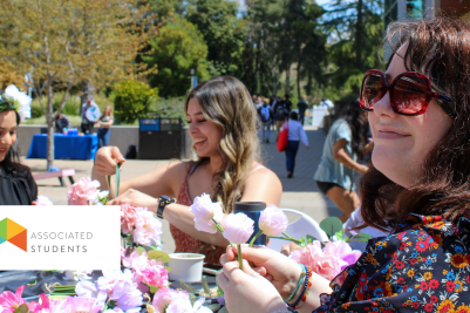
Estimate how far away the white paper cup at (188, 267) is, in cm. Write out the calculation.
Opposite edges: (167, 263), (203, 263)
Actual span: about 14.1 cm
Apparent span = 203 - 167 = 36 px
Focal length: about 500 px
Depth = focal length * actual span / apparent span = 500 * 14.1 / 36 = 195.8 cm
